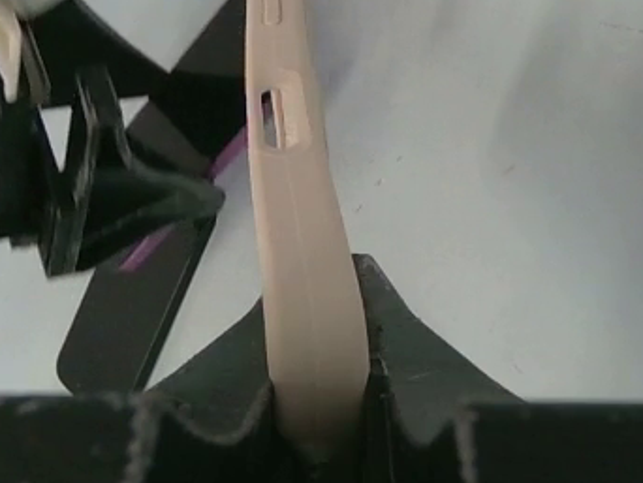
nearer to lens (point (284, 226) / point (546, 134)) - point (284, 226)
camera range to point (469, 68) - 32.3 centimeters
sensor-to-point (203, 6) distance - 43.7 centimeters
point (553, 141) z-depth - 29.6 centimeters
